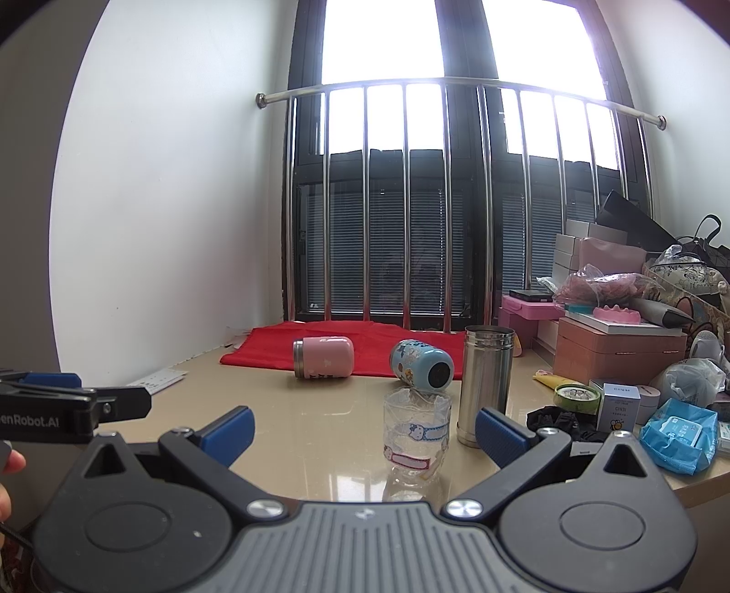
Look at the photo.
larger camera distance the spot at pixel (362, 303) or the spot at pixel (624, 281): The spot at pixel (362, 303).
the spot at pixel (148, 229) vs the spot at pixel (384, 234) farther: The spot at pixel (384, 234).
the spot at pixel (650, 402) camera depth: 378 mm.
